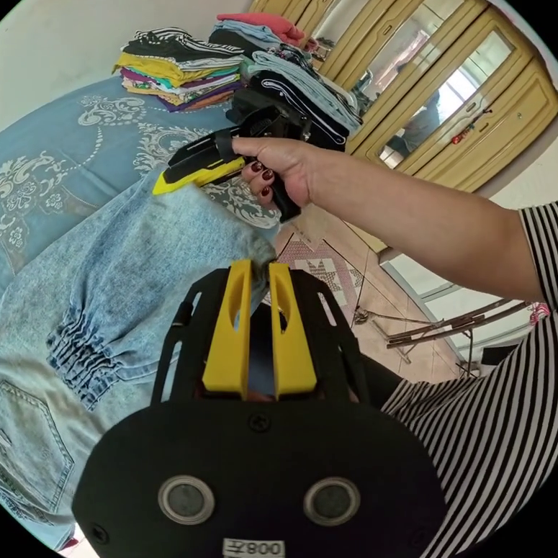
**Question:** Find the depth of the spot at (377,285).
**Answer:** I'd say 6.7 ft.

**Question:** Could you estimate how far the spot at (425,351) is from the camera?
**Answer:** That's 6.5 ft.

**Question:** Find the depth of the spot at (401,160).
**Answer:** Around 4.8 ft.

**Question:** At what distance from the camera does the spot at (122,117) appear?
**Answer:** About 1.6 ft.

